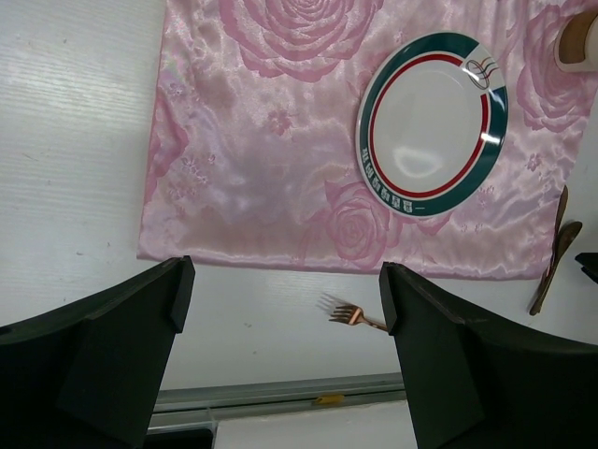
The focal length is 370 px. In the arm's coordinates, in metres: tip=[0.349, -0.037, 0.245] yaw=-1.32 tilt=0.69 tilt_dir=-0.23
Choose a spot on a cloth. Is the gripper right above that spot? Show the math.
Cloth: pixel (254, 184)
Going straight down, the gripper lands at: (210, 183)
Offset right in the picture ≈ 0.043 m
Offset up in the picture ≈ -0.004 m
Picture right, in the arm's axes = (cos(yaw), sin(yaw)) = (cos(-1.32), sin(-1.32)) = (0.248, -0.969)
Picture up, in the arm's axes = (-sin(yaw), cos(yaw)) = (0.969, 0.248)
Move = offset right × picture right + offset up × picture up = 0.043 × (0.248, -0.969) + (-0.004) × (0.969, 0.248) = (0.007, -0.043) m
Goal = tip + move = (0.349, -0.037) + (0.007, -0.043) = (0.356, -0.080) m
Length of the move = √(0.007² + (-0.043)²) = 0.044 m
Lined up (within 0.02 m)? 0.044 ≥ 0.02, so no
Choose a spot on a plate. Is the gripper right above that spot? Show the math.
Plate: pixel (433, 117)
Going straight down, the gripper lands at: (210, 183)
Offset right in the picture ≈ 0.248 m
Offset up in the picture ≈ 0.063 m
Picture right, in the arm's axes = (cos(yaw), sin(yaw)) = (cos(-1.32), sin(-1.32)) = (0.248, -0.969)
Picture up, in the arm's axes = (-sin(yaw), cos(yaw)) = (0.969, 0.248)
Move = offset right × picture right + offset up × picture up = 0.248 × (0.248, -0.969) + 0.063 × (0.969, 0.248) = (0.123, -0.225) m
Goal = tip + move = (0.349, -0.037) + (0.123, -0.225) = (0.472, -0.262) m
Length of the move = √(0.123² + (-0.225)²) = 0.256 m
Lined up (within 0.02 m)? 0.256 ≥ 0.02, so no
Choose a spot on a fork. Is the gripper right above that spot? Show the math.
Fork: pixel (348, 313)
Going straight down, the gripper lands at: (210, 183)
Offset right in the picture ≈ 0.161 m
Offset up in the picture ≈ -0.175 m
Picture right, in the arm's axes = (cos(yaw), sin(yaw)) = (cos(-1.32), sin(-1.32)) = (0.248, -0.969)
Picture up, in the arm's axes = (-sin(yaw), cos(yaw)) = (0.969, 0.248)
Move = offset right × picture right + offset up × picture up = 0.161 × (0.248, -0.969) + (-0.175) × (0.969, 0.248) = (-0.130, -0.199) m
Goal = tip + move = (0.349, -0.037) + (-0.130, -0.199) = (0.219, -0.236) m
Length of the move = √((-0.130)² + (-0.199)²) = 0.238 m
Lined up (within 0.02 m)? 0.238 ≥ 0.02, so no
